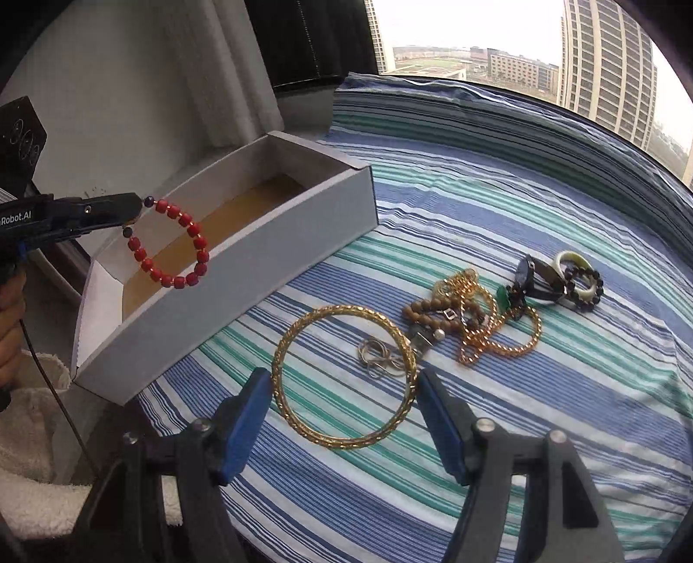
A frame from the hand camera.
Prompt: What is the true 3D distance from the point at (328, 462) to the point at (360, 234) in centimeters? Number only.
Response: 28.9

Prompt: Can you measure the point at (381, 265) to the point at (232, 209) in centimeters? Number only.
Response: 34.2

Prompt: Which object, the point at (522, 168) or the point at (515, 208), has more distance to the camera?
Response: point at (522, 168)

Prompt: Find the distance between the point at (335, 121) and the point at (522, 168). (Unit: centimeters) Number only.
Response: 49.7

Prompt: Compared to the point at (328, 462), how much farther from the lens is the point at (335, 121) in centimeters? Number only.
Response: 44.7

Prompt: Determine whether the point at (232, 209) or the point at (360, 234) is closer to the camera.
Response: point at (360, 234)

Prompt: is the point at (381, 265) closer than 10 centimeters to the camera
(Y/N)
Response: N

